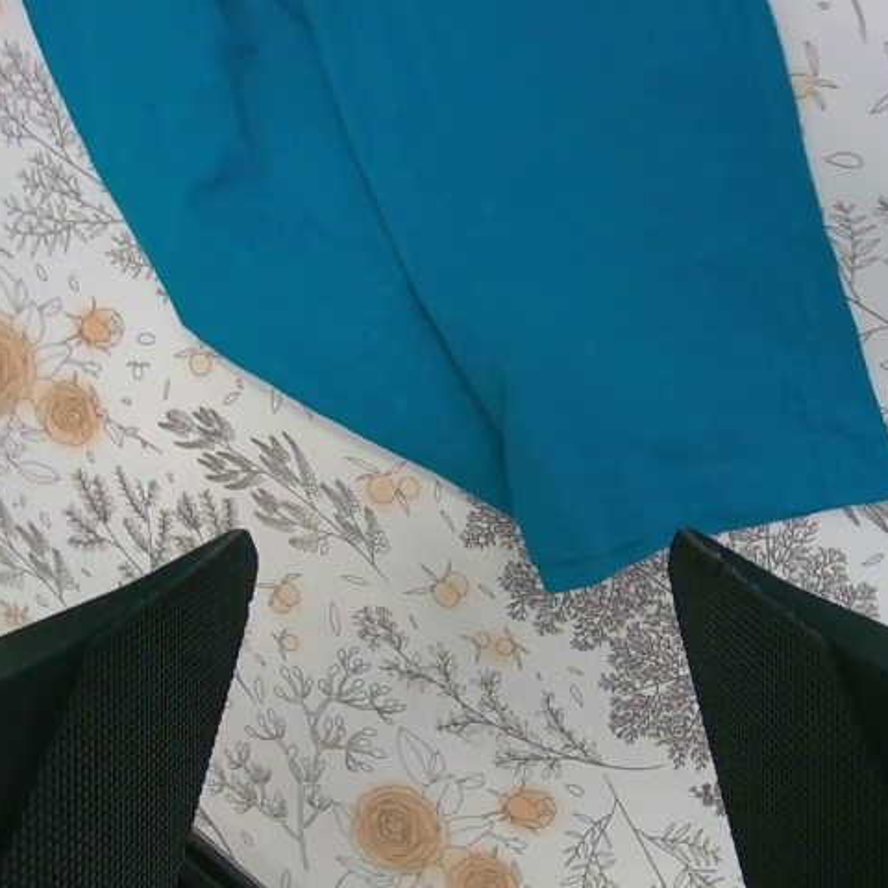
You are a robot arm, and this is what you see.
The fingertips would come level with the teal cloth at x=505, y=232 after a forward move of 14.7 centimetres.
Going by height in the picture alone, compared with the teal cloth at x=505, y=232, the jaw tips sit lower.
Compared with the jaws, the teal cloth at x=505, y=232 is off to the right.
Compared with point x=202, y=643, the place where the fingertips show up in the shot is higher.
